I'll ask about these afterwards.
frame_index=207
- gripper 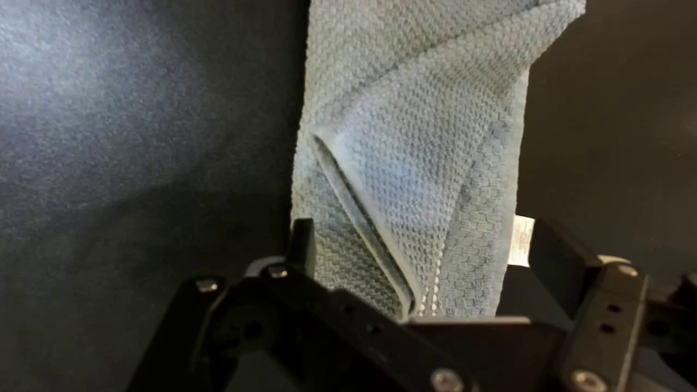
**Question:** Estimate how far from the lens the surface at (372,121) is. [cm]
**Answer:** 18.8 cm, roughly.

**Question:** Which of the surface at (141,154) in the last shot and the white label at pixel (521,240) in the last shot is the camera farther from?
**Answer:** My answer is the white label at pixel (521,240) in the last shot.

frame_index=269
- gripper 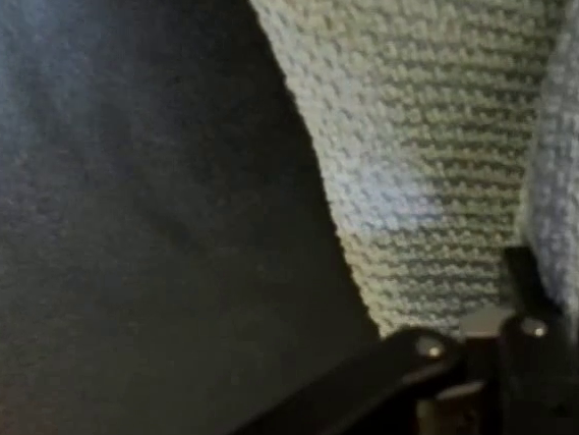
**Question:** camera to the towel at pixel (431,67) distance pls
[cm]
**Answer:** The depth is 15.7 cm.

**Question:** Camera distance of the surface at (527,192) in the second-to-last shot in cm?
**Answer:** Around 28.4 cm.

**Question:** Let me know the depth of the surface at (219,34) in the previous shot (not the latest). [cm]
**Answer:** About 18.8 cm from the camera.

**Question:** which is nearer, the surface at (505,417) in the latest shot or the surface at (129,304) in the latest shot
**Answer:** I'd say the surface at (505,417) in the latest shot.

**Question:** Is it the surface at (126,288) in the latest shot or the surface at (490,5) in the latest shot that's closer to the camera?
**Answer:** The surface at (490,5) in the latest shot is closer.

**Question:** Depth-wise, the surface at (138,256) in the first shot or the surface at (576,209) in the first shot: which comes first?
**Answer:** I'd say the surface at (138,256) in the first shot.

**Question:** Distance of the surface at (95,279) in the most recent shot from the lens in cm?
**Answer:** 19.5 cm, roughly.

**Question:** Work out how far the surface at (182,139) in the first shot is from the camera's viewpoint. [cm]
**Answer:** Roughly 18.6 cm.

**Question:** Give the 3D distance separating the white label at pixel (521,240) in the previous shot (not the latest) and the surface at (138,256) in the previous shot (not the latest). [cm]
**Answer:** Around 24.3 cm, point to point.

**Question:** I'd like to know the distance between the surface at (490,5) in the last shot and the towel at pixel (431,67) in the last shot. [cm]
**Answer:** roughly 1.8 cm

